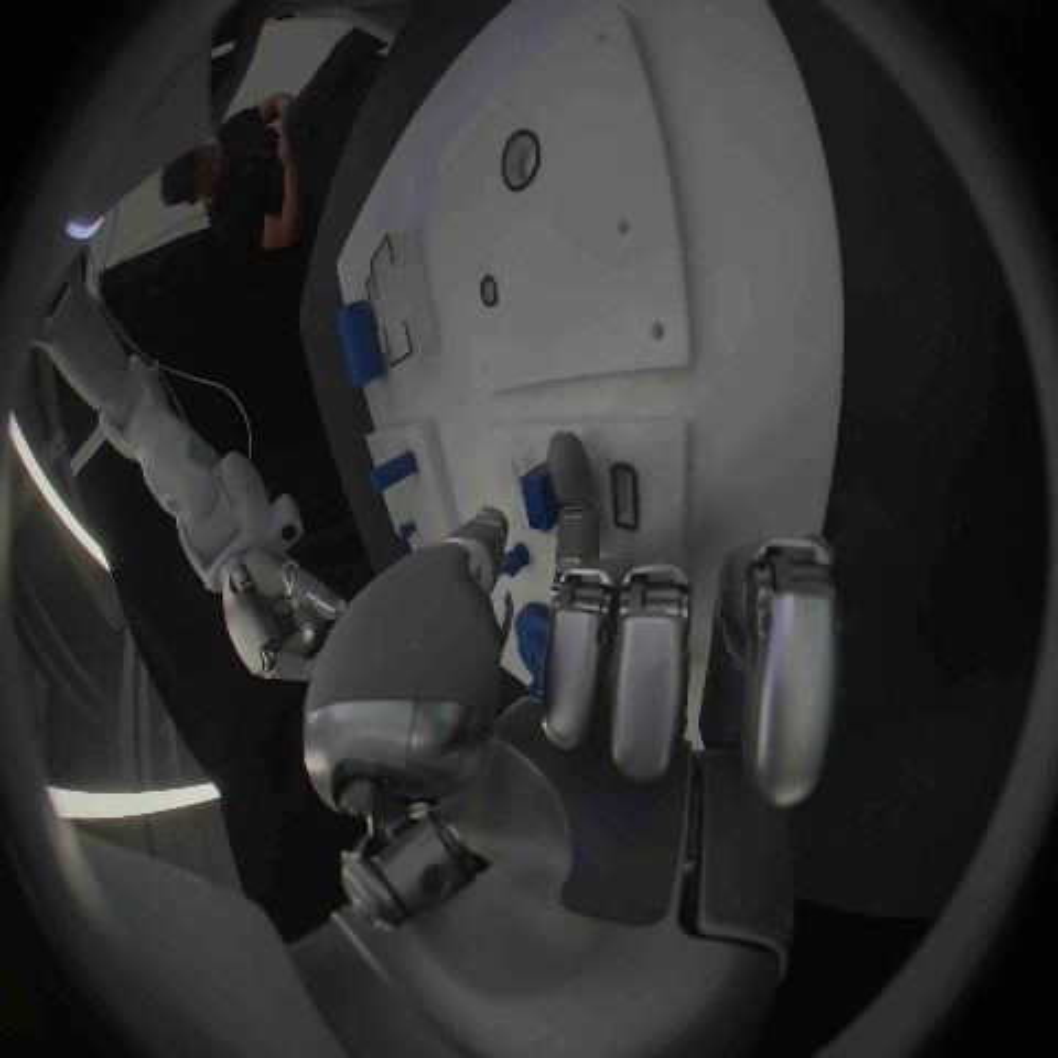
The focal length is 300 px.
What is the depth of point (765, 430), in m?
0.082
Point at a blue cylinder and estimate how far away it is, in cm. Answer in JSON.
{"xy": [386, 474], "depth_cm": 21.5}
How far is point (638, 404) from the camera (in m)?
0.112
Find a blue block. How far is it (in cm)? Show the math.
Location: (358, 336)
Edge pixels: (351, 303), (368, 382)
Span in pixels = √((368 - 351)² + (382 - 303)²) = 81 px
Physical span ≈ 6.1 cm
Depth = focal length × physical span / span in pixels = 300 × 6.1 / 81 = 22.6 cm
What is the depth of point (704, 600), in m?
0.122
